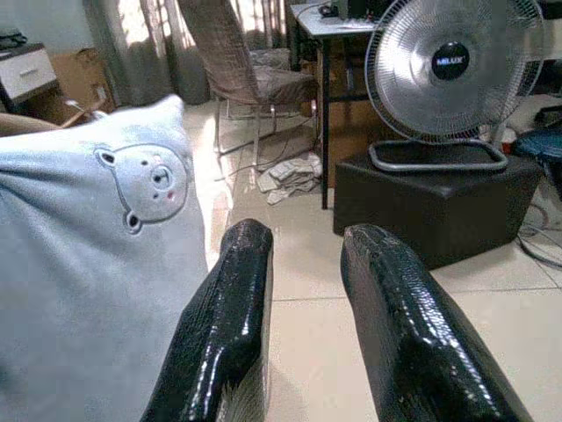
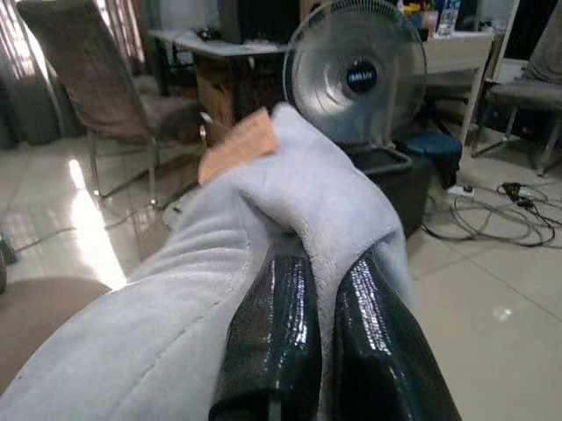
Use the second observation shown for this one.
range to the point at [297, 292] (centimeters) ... 7
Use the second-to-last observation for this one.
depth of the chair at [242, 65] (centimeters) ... 148
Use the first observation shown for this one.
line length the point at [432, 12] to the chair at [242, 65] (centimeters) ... 79
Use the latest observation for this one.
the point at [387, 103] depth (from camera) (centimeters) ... 108
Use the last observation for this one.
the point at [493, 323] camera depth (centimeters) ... 100
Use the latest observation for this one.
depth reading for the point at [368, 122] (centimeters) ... 108
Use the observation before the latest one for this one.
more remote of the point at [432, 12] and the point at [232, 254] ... point at [432, 12]
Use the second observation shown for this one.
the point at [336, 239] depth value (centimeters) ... 8
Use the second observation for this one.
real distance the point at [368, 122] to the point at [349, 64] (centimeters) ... 18
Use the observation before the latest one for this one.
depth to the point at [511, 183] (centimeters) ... 102
